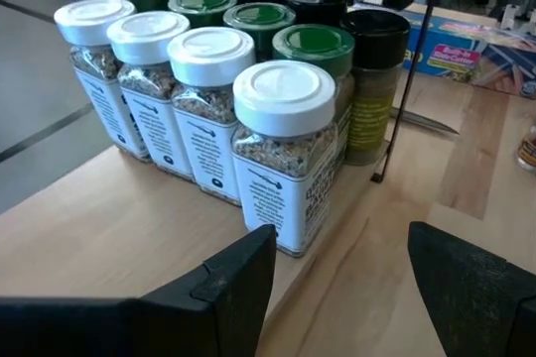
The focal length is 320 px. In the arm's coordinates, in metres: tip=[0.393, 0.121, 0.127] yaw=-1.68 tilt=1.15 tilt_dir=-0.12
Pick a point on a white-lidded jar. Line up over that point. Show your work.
White-lidded jar: at (141, 34)
Going straight down, the gripper lands: below the picture
Error right in the picture ≈ -0.101 m
Error up in the picture ≈ 0.111 m
Picture right, in the arm's axes = (cos(yaw), sin(yaw)) = (cos(-1.68), sin(-1.68)) = (-0.109, -0.994)
Picture up, in the arm's axes = (-sin(yaw), cos(yaw)) = (0.994, -0.109)
Move = error right × picture right + error up × picture up = -0.101 × (-0.109, -0.994) + 0.111 × (0.994, -0.109) = (0.121, 0.088) m
New position = tip + move = (0.393, 0.121) + (0.121, 0.088) = (0.514, 0.209) m
Length of the move = √(0.121² + 0.088²) = 0.150 m
Already lined up (within 0.02 m)? 0.150 ≥ 0.02, so no
